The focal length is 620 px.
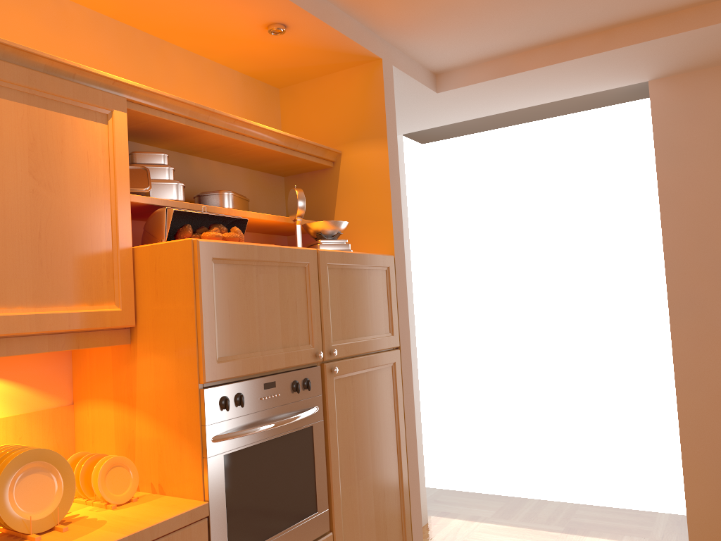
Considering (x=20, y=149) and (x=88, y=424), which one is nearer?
(x=20, y=149)

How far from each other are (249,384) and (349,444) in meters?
0.64

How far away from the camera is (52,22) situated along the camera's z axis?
2.11 meters

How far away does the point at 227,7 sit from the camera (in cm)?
229

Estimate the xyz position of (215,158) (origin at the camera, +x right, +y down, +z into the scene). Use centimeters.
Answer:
(-62, -48, 269)

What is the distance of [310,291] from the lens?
2.24 meters

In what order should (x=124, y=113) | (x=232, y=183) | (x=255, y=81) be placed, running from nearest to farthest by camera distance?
(x=124, y=113), (x=232, y=183), (x=255, y=81)

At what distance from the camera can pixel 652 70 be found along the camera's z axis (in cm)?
322

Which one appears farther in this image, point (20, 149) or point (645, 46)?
point (645, 46)

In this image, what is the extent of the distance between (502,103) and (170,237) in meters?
2.27

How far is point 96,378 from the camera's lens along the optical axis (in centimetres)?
201

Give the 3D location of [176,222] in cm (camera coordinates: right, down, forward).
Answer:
(-62, -16, 210)

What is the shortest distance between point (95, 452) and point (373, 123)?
5.86 ft

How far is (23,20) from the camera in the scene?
2.03 m

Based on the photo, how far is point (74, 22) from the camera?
219 centimetres

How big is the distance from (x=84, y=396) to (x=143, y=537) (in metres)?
0.66

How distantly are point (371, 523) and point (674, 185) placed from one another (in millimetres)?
2336

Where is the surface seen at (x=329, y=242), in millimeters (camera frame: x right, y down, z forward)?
(-125, -113, 2539)

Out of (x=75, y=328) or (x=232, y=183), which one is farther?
(x=232, y=183)

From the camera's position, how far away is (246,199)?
2.58m

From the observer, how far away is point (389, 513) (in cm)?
260

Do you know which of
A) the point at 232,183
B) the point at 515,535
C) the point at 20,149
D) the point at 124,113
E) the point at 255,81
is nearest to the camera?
the point at 20,149

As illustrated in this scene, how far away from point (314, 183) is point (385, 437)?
125cm
